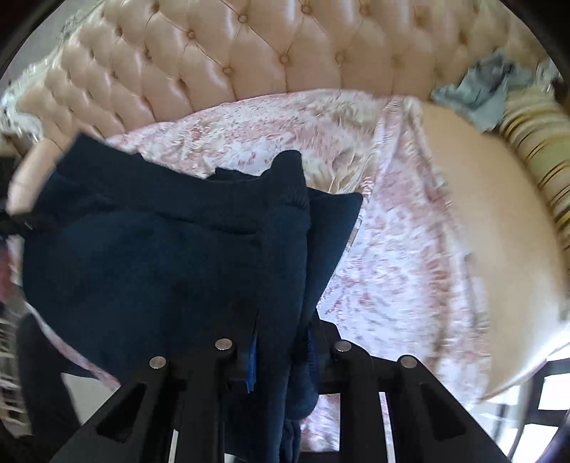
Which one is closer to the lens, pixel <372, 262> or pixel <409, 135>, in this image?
Of pixel <372, 262> and pixel <409, 135>, the shallower in depth is pixel <372, 262>.
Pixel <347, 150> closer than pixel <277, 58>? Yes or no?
yes
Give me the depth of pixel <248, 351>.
From the viewpoint of this photo, pixel <248, 351> is 73 millimeters away.
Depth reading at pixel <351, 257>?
The z-distance from the camera to pixel <351, 257> is 190 millimeters.
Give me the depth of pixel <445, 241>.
The range from the camera to pixel <445, 241> is 187 millimeters.
